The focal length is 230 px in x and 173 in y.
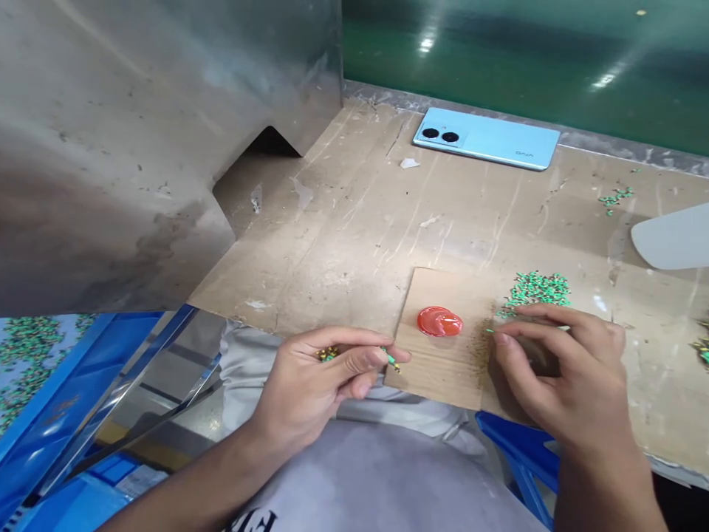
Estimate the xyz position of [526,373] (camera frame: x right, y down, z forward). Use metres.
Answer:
(0.136, 0.114, 0.189)

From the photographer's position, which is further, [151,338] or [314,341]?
[151,338]

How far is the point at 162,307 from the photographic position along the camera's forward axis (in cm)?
22.0

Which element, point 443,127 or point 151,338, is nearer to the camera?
point 443,127

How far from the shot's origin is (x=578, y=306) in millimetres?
246

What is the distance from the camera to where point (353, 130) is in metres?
0.30

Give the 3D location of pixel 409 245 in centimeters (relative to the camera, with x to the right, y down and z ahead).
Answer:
(6.1, -3.0, 26.2)

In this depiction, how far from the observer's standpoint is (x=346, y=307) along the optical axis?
243 mm

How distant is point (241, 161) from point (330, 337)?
0.30 meters

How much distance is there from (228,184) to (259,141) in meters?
0.09

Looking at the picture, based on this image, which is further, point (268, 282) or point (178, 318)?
point (178, 318)

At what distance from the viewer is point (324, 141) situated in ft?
0.97

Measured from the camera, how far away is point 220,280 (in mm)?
249

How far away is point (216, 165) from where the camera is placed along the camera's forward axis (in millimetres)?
181

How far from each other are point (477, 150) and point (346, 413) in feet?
1.51

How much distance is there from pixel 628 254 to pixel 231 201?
454 millimetres

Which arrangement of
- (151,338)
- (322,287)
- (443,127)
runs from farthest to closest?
(151,338)
(443,127)
(322,287)

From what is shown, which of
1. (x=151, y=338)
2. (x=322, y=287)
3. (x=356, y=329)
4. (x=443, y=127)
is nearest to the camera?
(x=356, y=329)

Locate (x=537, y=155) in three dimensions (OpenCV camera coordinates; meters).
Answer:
(0.215, -0.172, 0.284)

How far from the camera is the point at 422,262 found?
257mm

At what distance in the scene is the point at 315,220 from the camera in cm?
26.8

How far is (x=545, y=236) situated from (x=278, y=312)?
313mm

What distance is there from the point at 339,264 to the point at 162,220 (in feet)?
0.52
